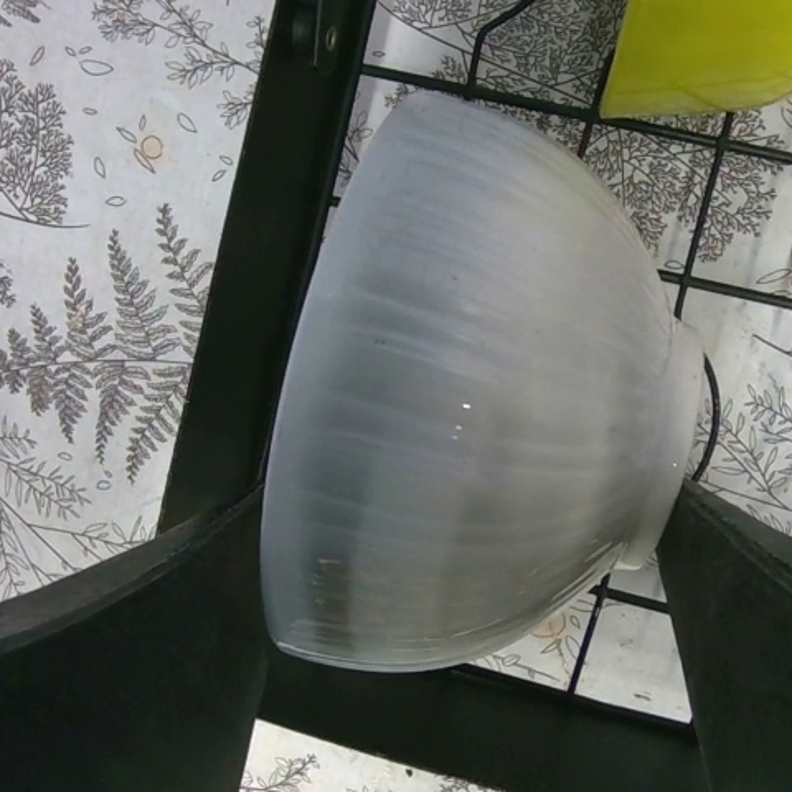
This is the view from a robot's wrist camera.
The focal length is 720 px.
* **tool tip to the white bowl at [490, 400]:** 5.1 cm.
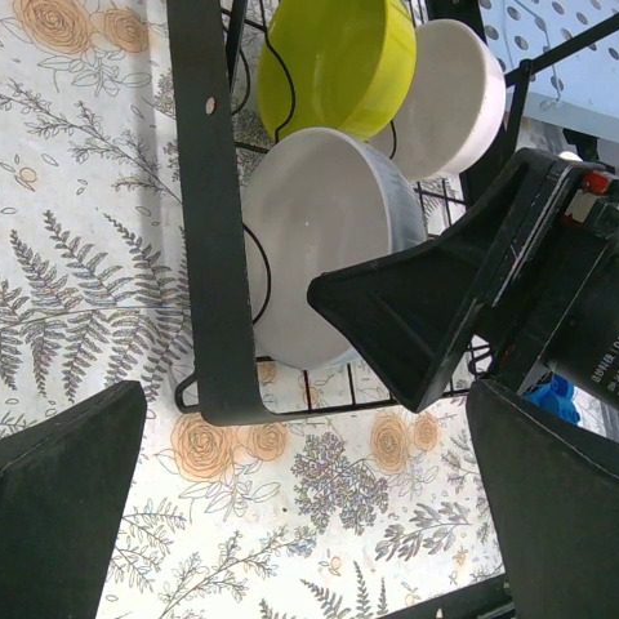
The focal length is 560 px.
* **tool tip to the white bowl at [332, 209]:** 15.5 cm.
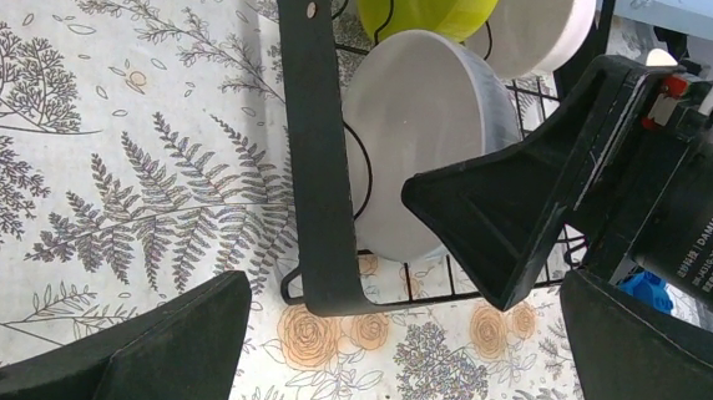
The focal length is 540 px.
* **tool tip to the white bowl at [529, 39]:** 29.3 cm.
